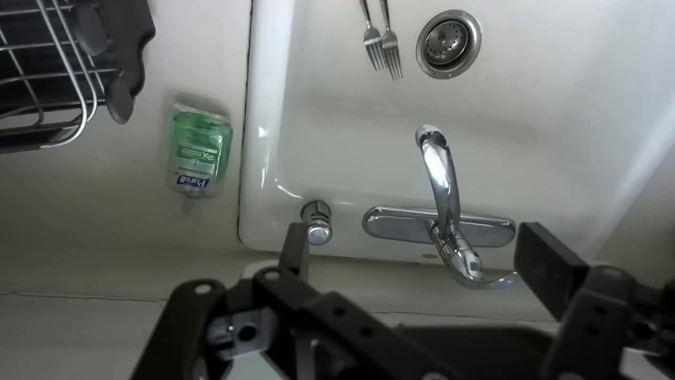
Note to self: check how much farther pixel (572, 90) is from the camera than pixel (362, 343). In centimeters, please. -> 61.9 centimetres
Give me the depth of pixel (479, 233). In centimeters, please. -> 62.1 centimetres
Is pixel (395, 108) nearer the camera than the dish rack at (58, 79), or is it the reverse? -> the dish rack at (58, 79)
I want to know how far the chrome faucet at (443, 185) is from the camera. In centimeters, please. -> 40.4 centimetres
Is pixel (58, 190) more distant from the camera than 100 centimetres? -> no
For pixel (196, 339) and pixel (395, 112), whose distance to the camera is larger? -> pixel (395, 112)
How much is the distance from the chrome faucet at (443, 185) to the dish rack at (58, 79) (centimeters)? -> 42.1 centimetres
